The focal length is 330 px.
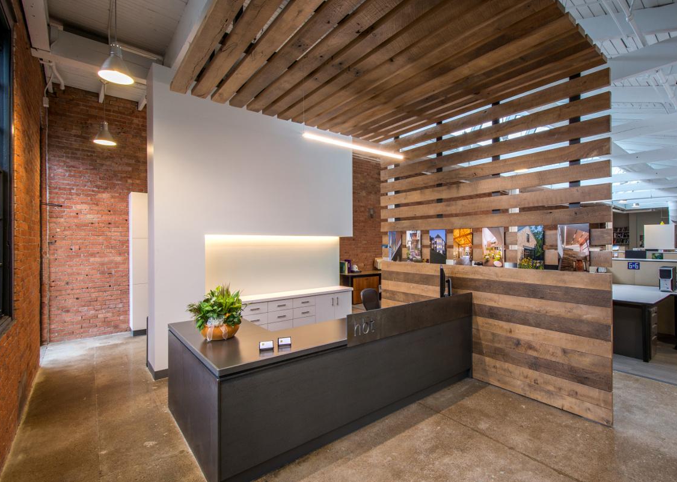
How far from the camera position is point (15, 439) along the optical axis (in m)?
2.91

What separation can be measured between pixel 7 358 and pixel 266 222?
3.24 m

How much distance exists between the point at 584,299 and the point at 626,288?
429 centimetres

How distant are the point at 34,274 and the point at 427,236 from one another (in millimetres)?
5166

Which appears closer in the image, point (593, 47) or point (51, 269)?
point (593, 47)

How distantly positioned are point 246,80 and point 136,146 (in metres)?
3.95

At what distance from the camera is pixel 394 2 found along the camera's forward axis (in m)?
2.42

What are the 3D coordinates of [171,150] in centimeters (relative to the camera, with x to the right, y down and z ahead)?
(-218, -118, 432)

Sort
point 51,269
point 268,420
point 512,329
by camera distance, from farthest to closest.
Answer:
point 51,269, point 512,329, point 268,420

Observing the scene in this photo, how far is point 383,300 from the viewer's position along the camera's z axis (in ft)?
16.2

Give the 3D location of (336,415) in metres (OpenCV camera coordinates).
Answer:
(-0.01, 1.42, 2.70)

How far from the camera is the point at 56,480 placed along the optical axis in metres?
2.42

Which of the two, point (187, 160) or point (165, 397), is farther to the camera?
point (187, 160)

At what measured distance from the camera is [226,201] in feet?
15.8

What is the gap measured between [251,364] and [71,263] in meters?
5.44

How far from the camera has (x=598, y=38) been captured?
4.13 m

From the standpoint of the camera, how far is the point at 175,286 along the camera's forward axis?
4.32 meters

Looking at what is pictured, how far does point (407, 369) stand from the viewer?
3249 mm

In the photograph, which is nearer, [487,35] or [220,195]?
[487,35]

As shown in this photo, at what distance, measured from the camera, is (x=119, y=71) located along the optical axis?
10.0 feet

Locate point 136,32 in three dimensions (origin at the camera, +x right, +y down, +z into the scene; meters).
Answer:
(-2.67, -2.77, 4.39)

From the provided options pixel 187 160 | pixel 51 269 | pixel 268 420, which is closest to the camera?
pixel 268 420

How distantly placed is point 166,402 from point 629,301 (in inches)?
238
